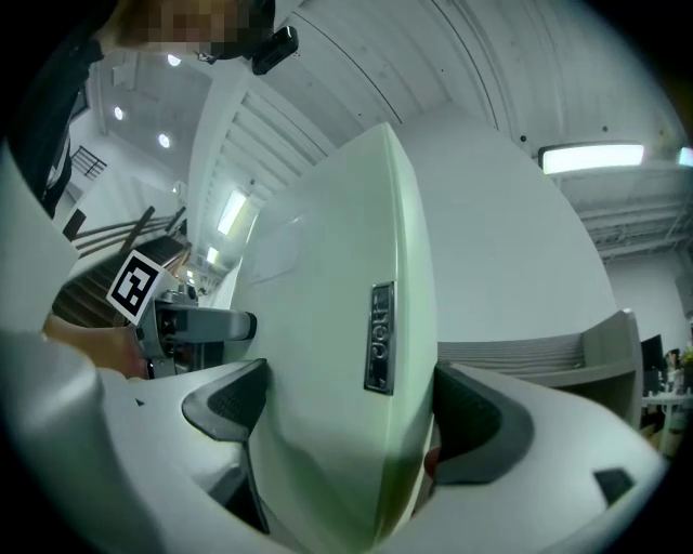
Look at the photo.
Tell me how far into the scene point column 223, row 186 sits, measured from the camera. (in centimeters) Somewhere near 209 centimeters.
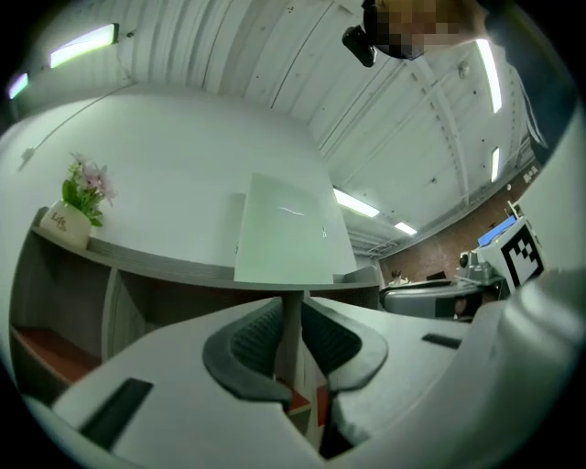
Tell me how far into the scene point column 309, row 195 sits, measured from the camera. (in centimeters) Somewhere near 48 centimeters.
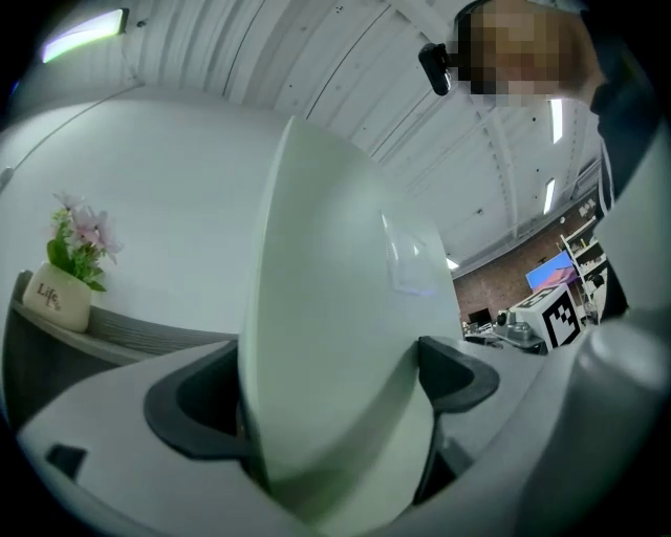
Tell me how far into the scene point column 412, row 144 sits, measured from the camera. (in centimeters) Somewhere near 148 centimeters.
